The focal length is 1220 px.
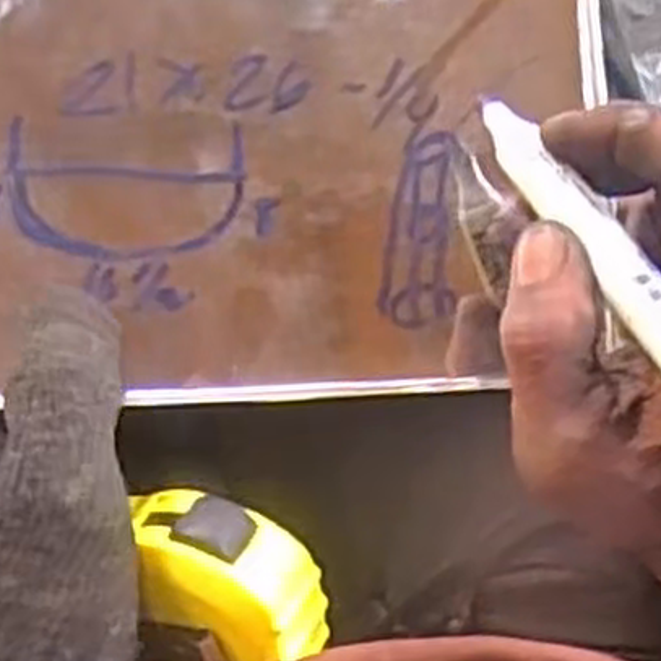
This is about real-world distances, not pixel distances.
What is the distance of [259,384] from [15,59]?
4.66 inches

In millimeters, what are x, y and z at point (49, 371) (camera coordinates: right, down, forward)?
(-74, 11, 322)

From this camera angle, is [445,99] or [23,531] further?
[445,99]

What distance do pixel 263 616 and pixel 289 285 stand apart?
3.84 inches

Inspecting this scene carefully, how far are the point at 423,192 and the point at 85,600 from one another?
0.504ft

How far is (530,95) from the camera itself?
37.2 centimetres

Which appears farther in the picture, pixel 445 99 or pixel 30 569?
pixel 445 99

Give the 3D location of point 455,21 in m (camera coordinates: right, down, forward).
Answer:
(0.037, -0.091, 0.371)

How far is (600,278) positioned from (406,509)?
0.097m

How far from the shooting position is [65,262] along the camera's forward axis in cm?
35.4

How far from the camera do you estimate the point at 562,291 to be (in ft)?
0.997

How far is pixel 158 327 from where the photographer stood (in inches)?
13.93

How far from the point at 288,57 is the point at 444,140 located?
52 millimetres

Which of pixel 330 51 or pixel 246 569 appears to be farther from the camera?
pixel 330 51

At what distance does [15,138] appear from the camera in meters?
0.359

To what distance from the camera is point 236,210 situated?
0.361 meters

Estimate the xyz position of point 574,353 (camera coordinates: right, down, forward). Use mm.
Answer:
(60, 6, 302)

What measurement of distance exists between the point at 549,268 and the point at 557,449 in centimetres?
4.6

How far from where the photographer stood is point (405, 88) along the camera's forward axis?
36.8cm

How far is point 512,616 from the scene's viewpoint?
361 millimetres

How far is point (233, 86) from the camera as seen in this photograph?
36.5 cm
